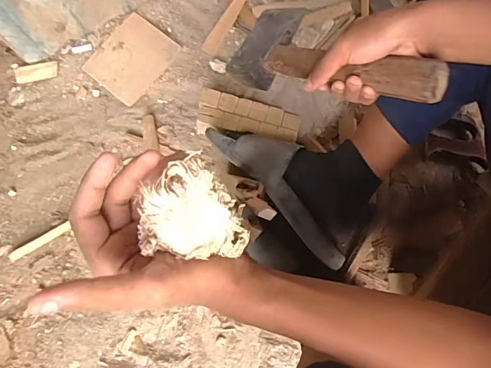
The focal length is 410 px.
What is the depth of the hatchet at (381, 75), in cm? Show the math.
Endpoints: (233, 55), (448, 72)
Actual size ≈ 22.5 cm
Apparent size = √((448 − 233)² + (72 − 55)²) = 216 px
Distance from the camera = focal length × actual size ÷ apparent size = 410 × 22.5 ÷ 216 = 42.7 cm
